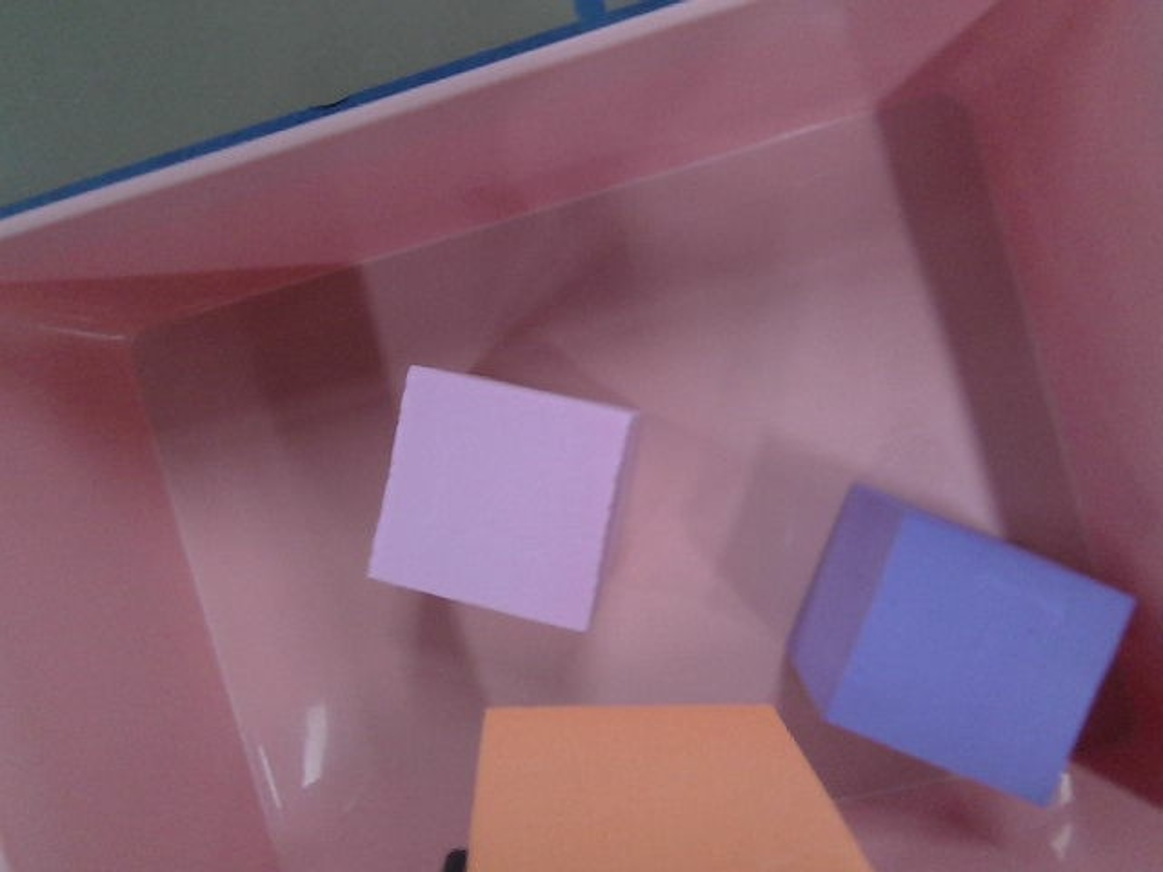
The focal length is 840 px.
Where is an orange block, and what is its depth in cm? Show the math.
Pixel: (667, 789)
Endpoints: (477, 788), (822, 788)
Apparent size = 822 - 477 = 345 px
True size: about 5.5 cm
Depth = focal length * true size / apparent size = 840 * 5.5 / 345 = 13.4 cm
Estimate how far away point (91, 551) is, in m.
0.251
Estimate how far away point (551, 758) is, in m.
0.142
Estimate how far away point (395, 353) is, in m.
0.277
